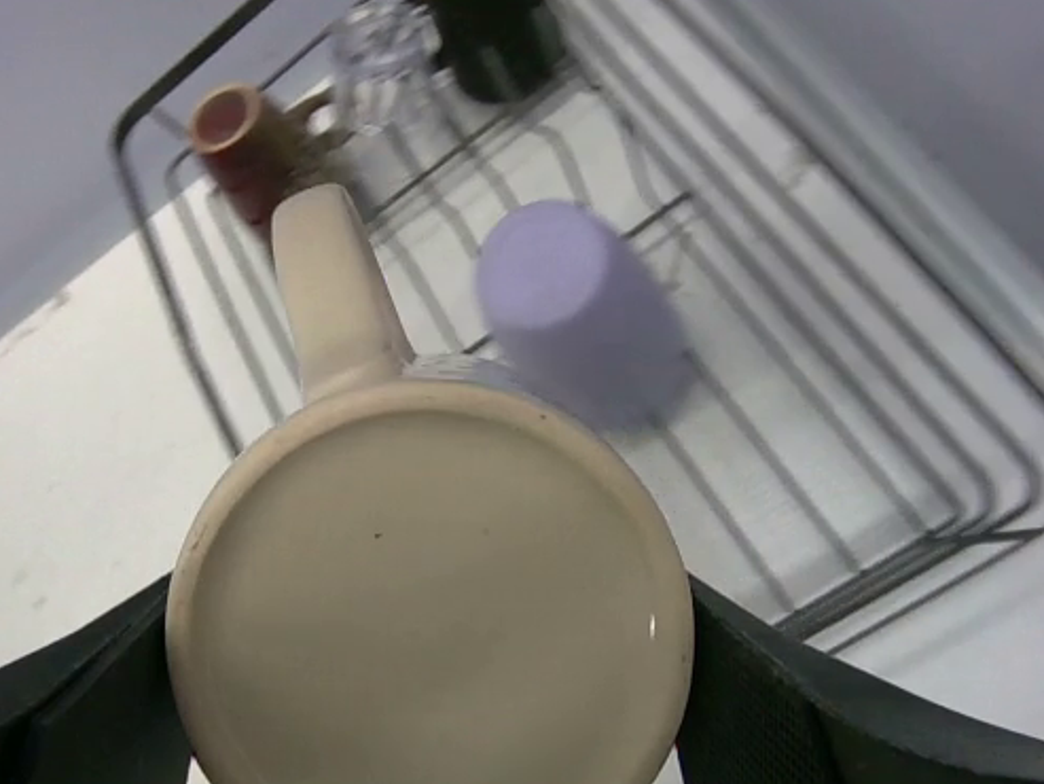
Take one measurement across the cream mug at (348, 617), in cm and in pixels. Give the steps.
True size ≈ 6.5 cm
Edges: (204, 767), (553, 407)
Size in pixels = √((553 − 204)² + (767 − 407)²) = 501 px
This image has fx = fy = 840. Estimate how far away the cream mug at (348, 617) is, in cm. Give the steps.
Depth = focal length × true size ÷ size in pixels = 840 × 6.5 ÷ 501 = 10.9 cm
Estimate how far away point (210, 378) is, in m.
0.53
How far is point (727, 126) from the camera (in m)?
0.43
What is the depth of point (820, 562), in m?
0.37
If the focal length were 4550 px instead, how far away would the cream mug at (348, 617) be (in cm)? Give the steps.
Depth = focal length × true size ÷ size in pixels = 4550 × 6.5 ÷ 501 = 59.0 cm
